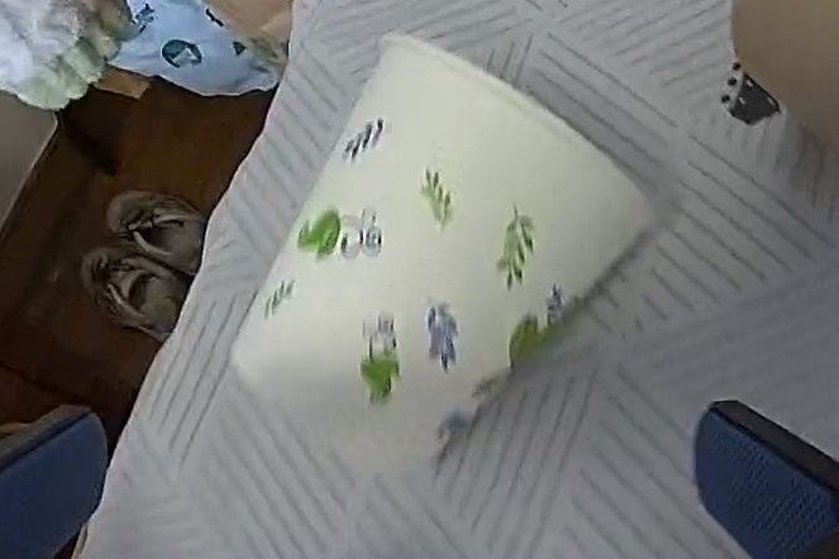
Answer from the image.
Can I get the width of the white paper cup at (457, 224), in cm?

Somewhere near 5.8 centimetres.

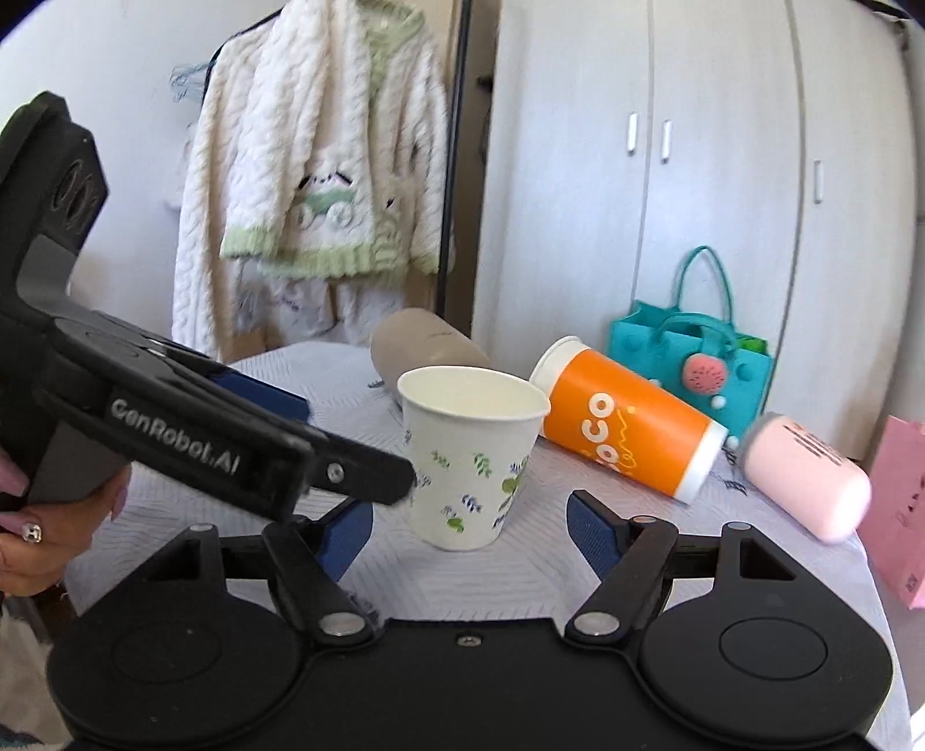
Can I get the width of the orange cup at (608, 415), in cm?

Somewhere near 6.5 centimetres.

